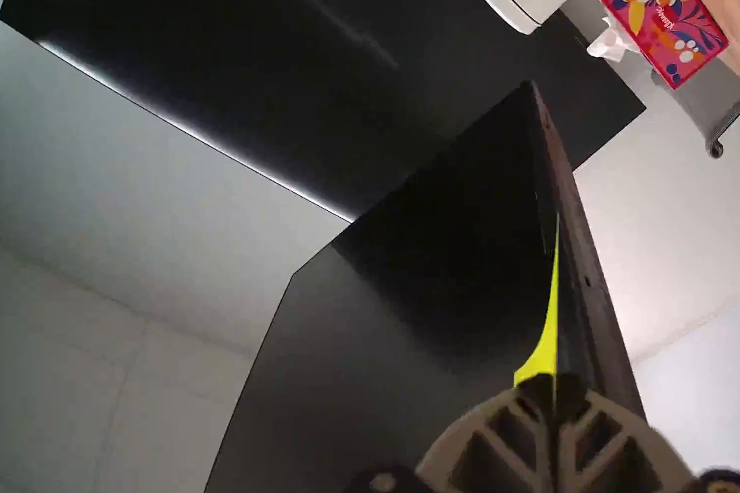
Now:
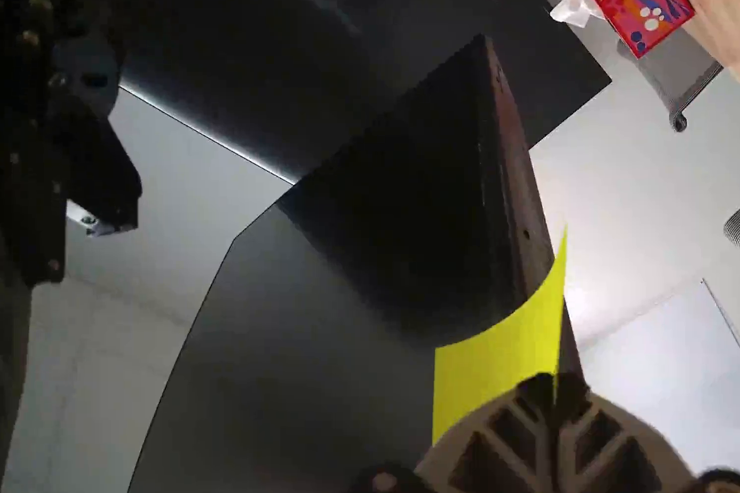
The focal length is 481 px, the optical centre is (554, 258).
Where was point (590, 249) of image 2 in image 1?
[626, 273]
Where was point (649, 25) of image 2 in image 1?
[684, 57]
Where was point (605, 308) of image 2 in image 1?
[643, 331]
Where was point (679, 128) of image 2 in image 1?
[715, 154]
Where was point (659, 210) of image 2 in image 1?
[695, 233]
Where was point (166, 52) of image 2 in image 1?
[214, 89]
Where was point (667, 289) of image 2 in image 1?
[705, 312]
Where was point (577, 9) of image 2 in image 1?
[613, 44]
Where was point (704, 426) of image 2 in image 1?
out of view
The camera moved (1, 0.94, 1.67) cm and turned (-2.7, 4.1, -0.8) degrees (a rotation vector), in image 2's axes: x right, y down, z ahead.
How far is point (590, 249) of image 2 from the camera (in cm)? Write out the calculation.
Same point in image 1: (626, 273)
Lens distortion: small
Corrected for the turn = (626, 273) rotated by (2.7, -4.1, 0.8) degrees = (591, 251)
Disparity in y = 251 - 249 = 2 px, too small to triangulate
Depth by eye ≈ 232.8 cm
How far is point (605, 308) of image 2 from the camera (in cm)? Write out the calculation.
Same point in image 1: (643, 331)
Lens distortion: small
Corrected for the turn = (643, 331) rotated by (2.7, -4.1, 0.8) degrees = (607, 308)
Disparity in x = 607 - 605 = 2 px, too small to triangulate
Depth by eye ≈ 275.2 cm
